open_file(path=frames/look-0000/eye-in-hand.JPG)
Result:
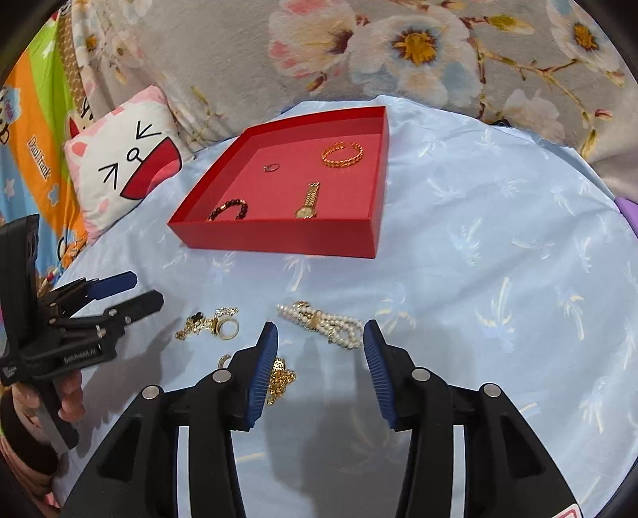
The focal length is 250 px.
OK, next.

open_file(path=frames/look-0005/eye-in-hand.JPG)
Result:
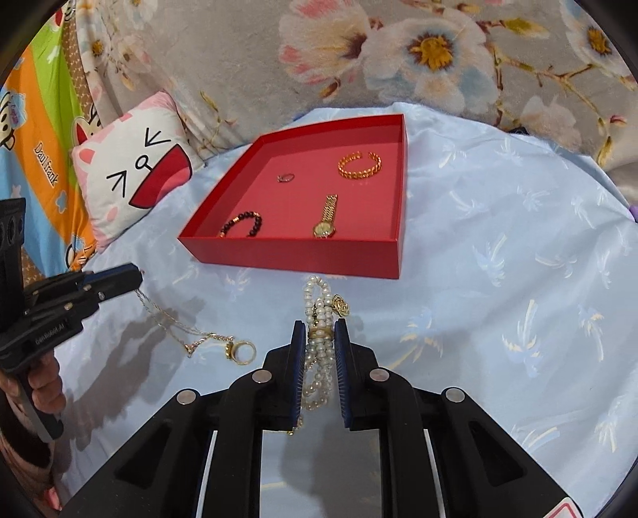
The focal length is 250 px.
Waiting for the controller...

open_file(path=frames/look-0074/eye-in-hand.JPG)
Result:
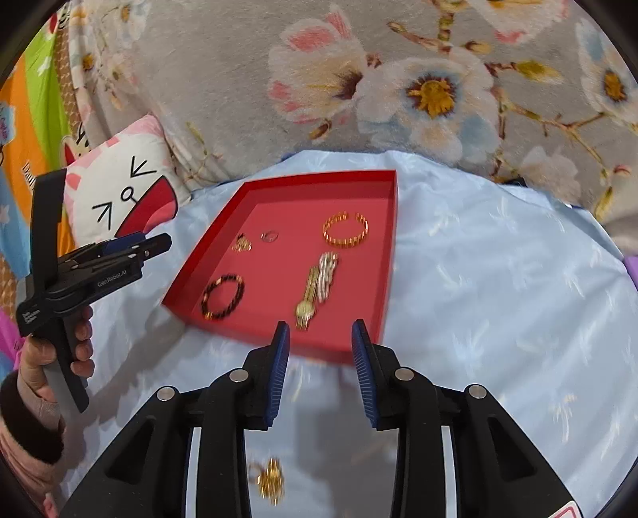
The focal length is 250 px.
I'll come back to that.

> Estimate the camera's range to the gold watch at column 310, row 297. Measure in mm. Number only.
259
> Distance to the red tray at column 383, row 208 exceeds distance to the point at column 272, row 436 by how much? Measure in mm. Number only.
155
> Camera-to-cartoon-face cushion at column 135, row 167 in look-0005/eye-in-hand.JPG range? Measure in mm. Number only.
434
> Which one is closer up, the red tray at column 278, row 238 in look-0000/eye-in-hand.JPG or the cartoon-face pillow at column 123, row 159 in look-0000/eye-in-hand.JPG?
red tray
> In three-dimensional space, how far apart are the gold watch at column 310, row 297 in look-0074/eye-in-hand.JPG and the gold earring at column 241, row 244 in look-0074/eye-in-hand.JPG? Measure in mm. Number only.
150
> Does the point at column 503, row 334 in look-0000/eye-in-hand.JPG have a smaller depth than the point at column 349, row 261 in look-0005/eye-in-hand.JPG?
Yes.
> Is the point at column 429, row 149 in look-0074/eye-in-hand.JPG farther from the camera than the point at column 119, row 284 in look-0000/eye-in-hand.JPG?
Yes.
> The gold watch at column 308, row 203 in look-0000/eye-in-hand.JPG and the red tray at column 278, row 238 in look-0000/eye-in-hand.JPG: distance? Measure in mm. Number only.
73
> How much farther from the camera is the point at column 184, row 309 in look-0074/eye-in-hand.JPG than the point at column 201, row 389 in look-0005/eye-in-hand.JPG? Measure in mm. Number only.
106
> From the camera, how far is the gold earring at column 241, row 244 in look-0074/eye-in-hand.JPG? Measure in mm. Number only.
347
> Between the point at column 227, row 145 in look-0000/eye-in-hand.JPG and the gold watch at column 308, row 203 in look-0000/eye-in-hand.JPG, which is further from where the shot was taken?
point at column 227, row 145 in look-0000/eye-in-hand.JPG
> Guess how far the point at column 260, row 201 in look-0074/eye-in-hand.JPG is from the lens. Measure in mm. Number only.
405
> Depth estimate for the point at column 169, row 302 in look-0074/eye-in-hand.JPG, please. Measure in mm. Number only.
254
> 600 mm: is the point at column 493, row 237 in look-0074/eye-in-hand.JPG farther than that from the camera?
No.
